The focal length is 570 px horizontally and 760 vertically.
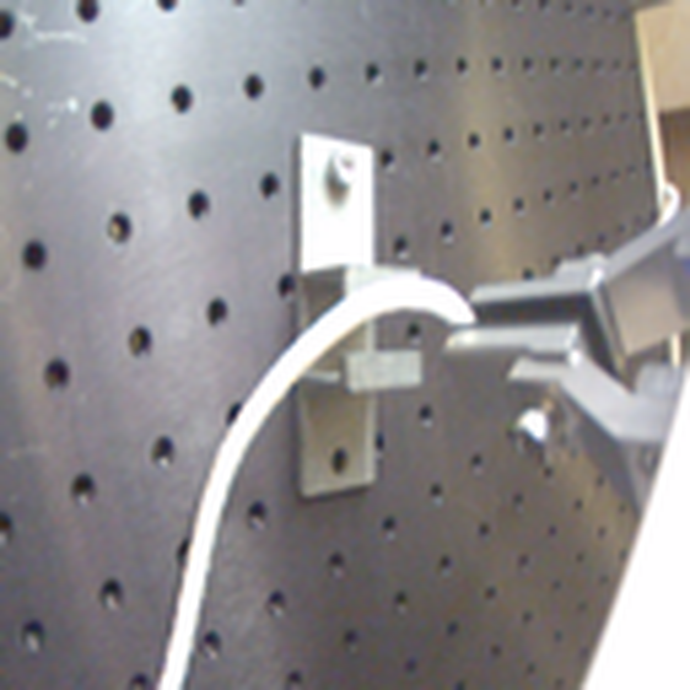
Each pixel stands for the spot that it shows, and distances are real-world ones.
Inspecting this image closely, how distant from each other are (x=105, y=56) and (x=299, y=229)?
0.233 ft

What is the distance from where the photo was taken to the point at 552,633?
10.66 inches

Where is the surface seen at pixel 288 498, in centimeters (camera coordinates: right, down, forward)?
(-2.0, 3.6, 17.7)

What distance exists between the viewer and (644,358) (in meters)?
0.325

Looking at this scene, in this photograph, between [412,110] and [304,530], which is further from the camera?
[412,110]

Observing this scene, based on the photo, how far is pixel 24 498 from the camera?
129 millimetres

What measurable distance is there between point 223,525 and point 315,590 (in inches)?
1.53

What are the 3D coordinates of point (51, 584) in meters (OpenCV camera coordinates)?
(-0.080, 0.048, 0.133)

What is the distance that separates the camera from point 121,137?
14.3cm

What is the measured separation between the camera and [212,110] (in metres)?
0.159

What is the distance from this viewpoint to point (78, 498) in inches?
5.63

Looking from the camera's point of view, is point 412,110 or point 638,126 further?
point 638,126

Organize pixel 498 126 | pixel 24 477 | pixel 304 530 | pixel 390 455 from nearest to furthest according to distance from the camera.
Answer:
pixel 24 477 → pixel 304 530 → pixel 390 455 → pixel 498 126

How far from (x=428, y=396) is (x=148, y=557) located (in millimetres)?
111

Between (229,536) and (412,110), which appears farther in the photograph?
(412,110)

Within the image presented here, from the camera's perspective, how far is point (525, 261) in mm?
246

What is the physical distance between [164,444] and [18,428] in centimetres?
4.5

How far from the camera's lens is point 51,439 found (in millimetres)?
134

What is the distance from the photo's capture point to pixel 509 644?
0.248 m

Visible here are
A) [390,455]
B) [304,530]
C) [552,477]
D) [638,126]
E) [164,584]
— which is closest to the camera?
[164,584]

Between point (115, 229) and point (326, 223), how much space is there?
0.214 feet

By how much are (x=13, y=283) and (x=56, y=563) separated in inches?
2.23

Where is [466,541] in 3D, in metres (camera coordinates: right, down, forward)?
(0.048, 0.060, 0.227)
